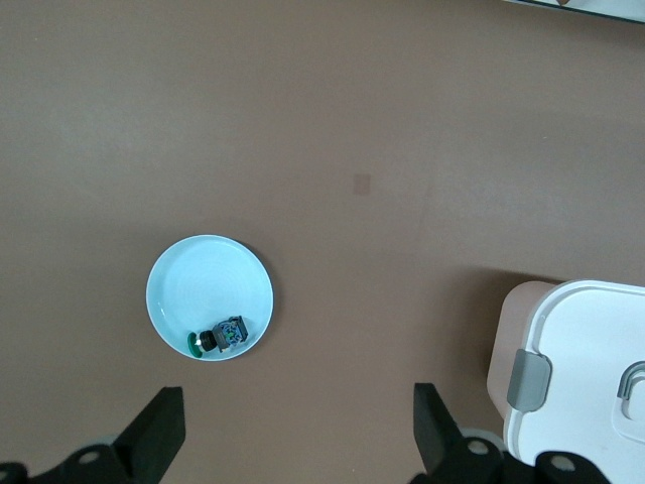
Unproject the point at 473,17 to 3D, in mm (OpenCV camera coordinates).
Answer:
(200, -310, 525)

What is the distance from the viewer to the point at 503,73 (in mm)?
530

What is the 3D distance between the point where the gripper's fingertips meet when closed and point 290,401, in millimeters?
460

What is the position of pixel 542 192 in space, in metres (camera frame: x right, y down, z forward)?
(0.304, -0.076, 0.544)

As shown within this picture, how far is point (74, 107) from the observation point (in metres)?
0.561

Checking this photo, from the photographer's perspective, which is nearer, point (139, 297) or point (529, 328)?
point (529, 328)

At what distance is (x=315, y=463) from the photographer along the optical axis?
0.597 m

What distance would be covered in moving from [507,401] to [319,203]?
340 millimetres

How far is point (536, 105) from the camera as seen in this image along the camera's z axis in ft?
1.748

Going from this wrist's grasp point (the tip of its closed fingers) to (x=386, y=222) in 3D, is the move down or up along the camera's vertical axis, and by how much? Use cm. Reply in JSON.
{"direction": "up", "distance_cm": 9.7}

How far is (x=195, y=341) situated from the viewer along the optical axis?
55.9 cm

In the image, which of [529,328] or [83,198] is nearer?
[529,328]

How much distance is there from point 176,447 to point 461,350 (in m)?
0.503

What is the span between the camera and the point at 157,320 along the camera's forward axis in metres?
0.571

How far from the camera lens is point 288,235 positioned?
1.854 ft

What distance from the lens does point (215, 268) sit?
57.2cm

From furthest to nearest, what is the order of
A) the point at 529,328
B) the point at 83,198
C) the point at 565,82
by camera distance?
the point at 83,198 → the point at 565,82 → the point at 529,328

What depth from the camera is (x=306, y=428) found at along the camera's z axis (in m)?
0.592

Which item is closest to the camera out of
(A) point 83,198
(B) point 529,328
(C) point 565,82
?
(B) point 529,328

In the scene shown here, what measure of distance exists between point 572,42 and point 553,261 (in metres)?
0.298

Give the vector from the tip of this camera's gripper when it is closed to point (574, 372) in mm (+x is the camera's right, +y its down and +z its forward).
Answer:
(273, 71, 244)

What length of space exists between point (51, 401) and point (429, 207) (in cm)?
65.1

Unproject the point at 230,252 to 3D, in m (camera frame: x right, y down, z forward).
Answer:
(-0.139, 0.009, 0.567)

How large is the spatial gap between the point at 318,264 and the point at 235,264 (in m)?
0.122

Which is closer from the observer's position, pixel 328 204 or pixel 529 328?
pixel 529 328

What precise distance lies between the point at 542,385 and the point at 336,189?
34.6 cm

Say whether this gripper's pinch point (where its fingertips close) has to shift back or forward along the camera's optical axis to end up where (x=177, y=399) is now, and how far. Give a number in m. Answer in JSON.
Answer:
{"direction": "back", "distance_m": 0.020}
